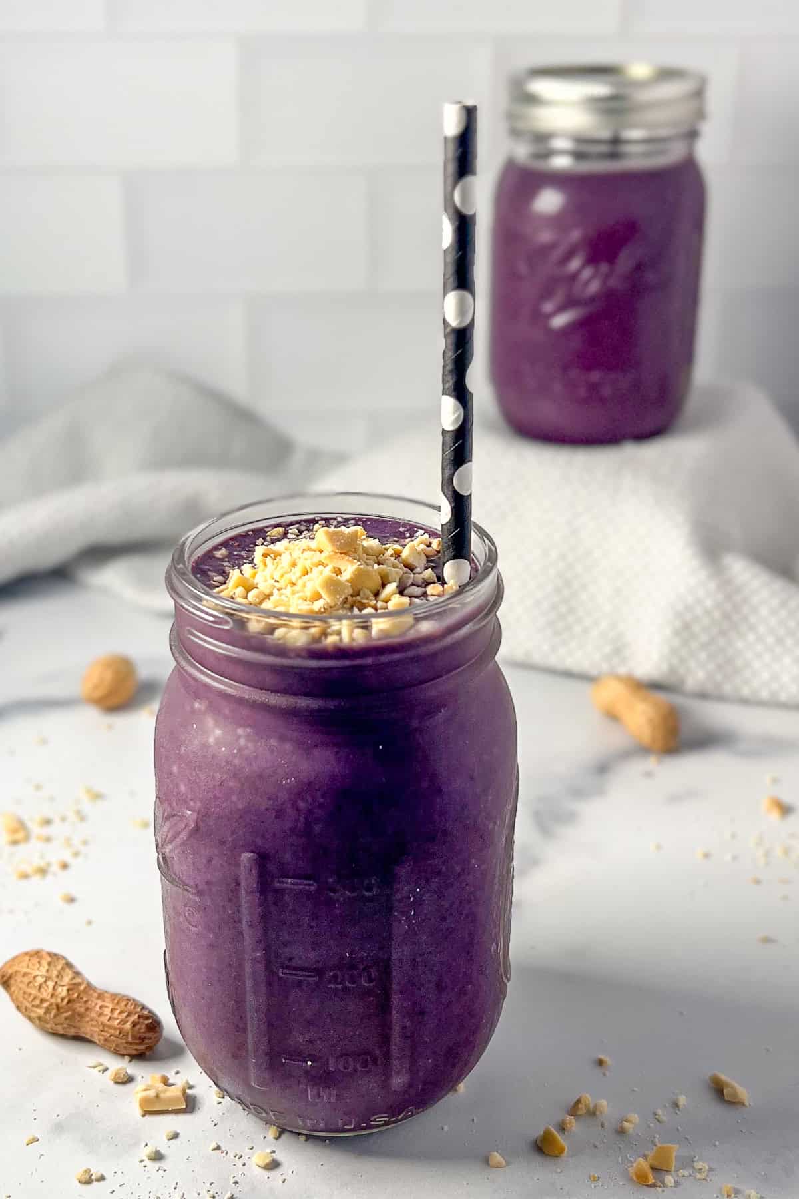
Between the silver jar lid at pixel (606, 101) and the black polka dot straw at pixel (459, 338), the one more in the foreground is the black polka dot straw.
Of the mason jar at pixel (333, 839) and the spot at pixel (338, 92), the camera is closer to the mason jar at pixel (333, 839).
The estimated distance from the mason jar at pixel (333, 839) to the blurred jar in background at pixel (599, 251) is 31 cm.
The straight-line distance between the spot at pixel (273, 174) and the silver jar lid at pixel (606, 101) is 18 cm.
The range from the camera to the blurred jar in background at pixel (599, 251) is 73 cm.
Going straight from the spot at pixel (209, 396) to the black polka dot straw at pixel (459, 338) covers 40 cm.
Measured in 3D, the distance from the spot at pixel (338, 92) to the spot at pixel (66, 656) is 25 cm.
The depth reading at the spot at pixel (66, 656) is 74 cm.
